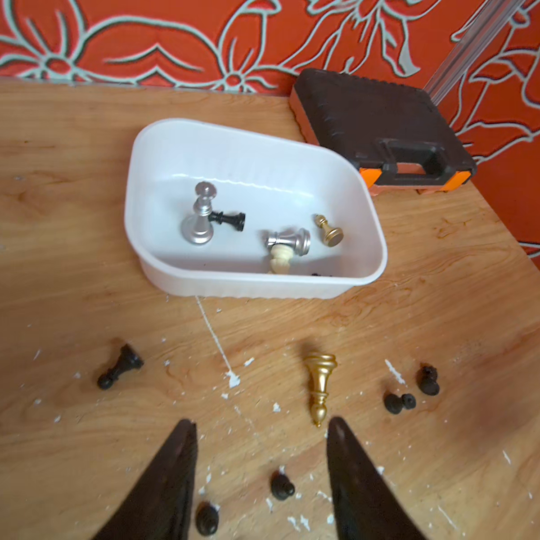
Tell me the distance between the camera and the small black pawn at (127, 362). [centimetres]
22.6

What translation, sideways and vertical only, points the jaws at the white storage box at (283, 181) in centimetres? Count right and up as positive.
[+2.9, +0.3]

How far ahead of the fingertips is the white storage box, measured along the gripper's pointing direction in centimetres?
30.8

